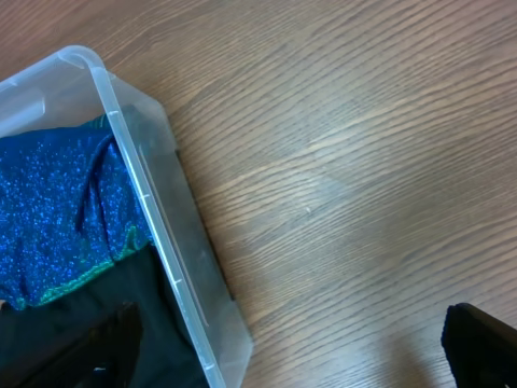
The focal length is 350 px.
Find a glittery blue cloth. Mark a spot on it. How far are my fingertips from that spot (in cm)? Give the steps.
Where the fingertips would meet: at (291, 321), depth ≈ 9.5 cm
Glittery blue cloth: at (47, 216), depth ≈ 34.2 cm
Ahead = object depth − fingertip depth = 34.2 − 9.5 = 24.7 cm
Right of the fingertips ≈ -24.0 cm
Down from the fingertips ≈ -1.2 cm
Distance = √(ahead² + right² + down²) = √(24.7² + (-24.0)² + (-1.2)²) = 34.5 cm
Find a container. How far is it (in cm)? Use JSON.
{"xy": [64, 91], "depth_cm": 36.4}
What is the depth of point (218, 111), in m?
0.434
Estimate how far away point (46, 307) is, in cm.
35.8
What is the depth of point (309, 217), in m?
0.420
